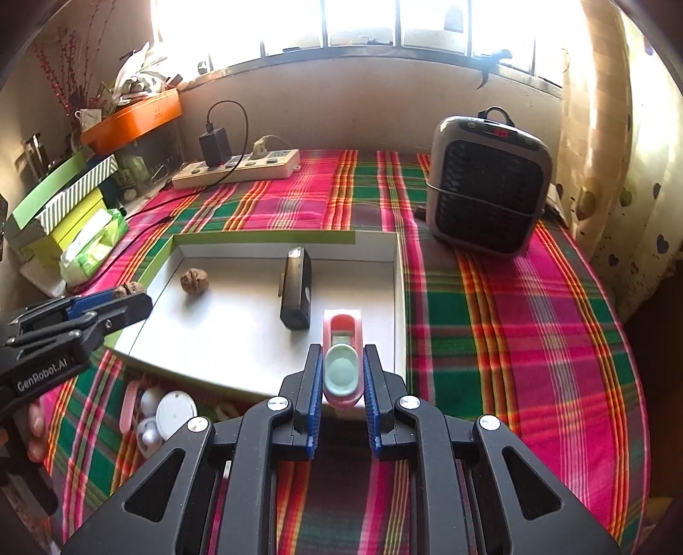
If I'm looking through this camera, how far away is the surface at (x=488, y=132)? 6.5 in.
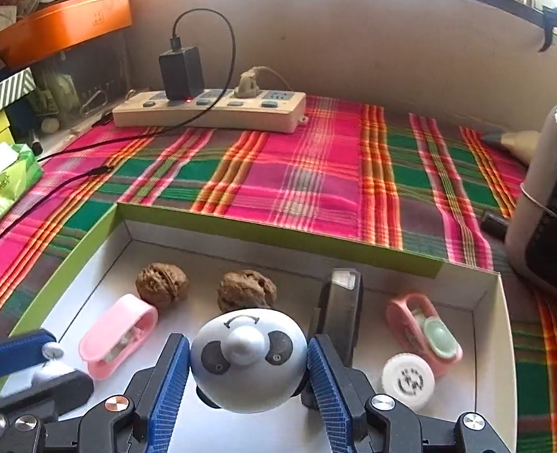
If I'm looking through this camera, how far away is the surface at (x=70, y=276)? 6.2 in.
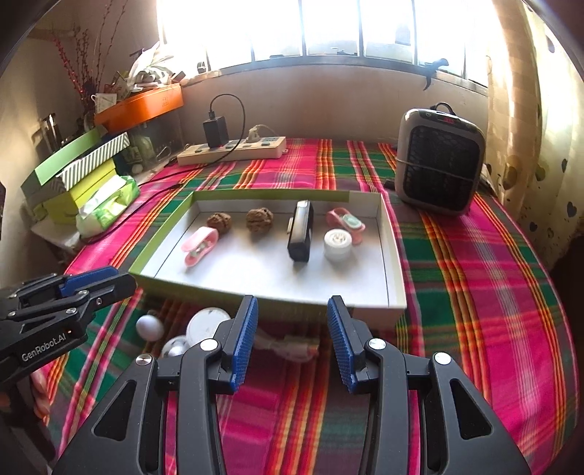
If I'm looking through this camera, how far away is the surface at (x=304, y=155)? 16.9 in.
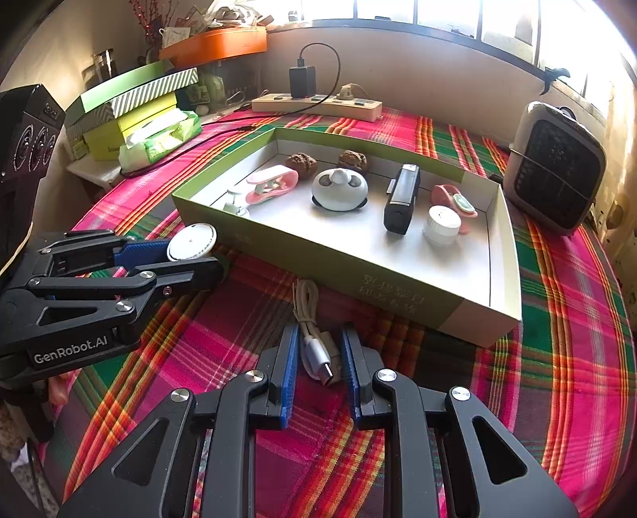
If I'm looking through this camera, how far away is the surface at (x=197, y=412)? 2.5 in.
